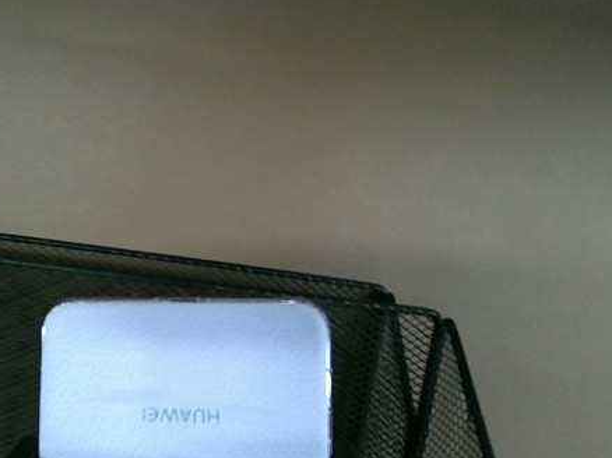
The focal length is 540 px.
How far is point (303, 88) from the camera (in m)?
0.262
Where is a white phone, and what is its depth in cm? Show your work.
Location: (185, 439)
Edges: (39, 447), (330, 447)
Size in the image = 330 - 39 = 291 px
Actual size ~ 7.5 cm
Depth = focal length * actual size / size in the image = 540 * 7.5 / 291 = 13.9 cm
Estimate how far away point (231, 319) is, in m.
0.144
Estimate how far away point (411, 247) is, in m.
0.276
